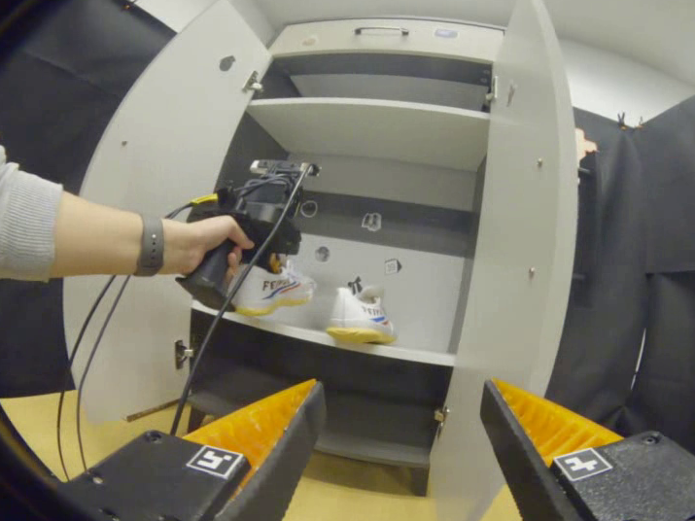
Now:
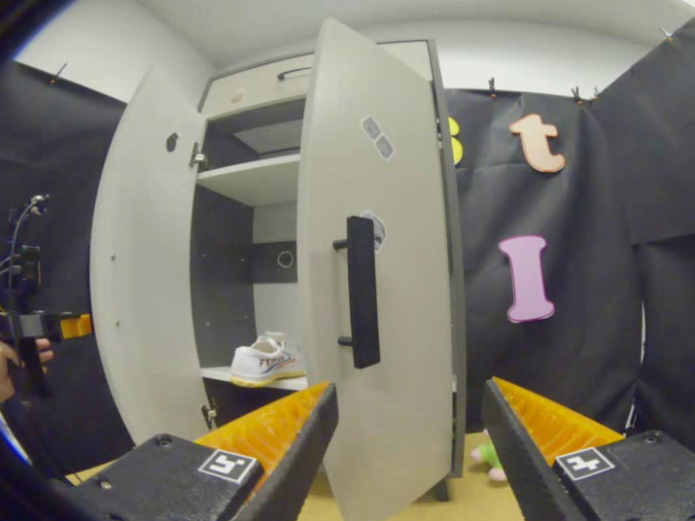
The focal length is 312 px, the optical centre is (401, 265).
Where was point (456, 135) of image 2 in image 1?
hidden
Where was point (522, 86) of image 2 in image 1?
[572, 101]
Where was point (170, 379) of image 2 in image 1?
[150, 301]
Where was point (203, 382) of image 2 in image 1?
[190, 313]
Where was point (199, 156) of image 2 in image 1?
[256, 85]
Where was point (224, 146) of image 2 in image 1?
[279, 83]
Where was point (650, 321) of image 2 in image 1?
[648, 350]
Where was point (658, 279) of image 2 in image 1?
[665, 309]
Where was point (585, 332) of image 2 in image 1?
[584, 350]
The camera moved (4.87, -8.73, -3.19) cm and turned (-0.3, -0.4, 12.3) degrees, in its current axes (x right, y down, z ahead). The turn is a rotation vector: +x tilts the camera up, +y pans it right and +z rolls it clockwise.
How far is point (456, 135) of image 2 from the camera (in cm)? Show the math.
In image 1: hidden, so can't triangulate
Estimated depth ≈ 111.1 cm
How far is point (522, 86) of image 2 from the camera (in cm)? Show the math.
In image 1: (572, 101)
Lens distortion: too large to triangulate
Estimated depth ≈ 111.8 cm
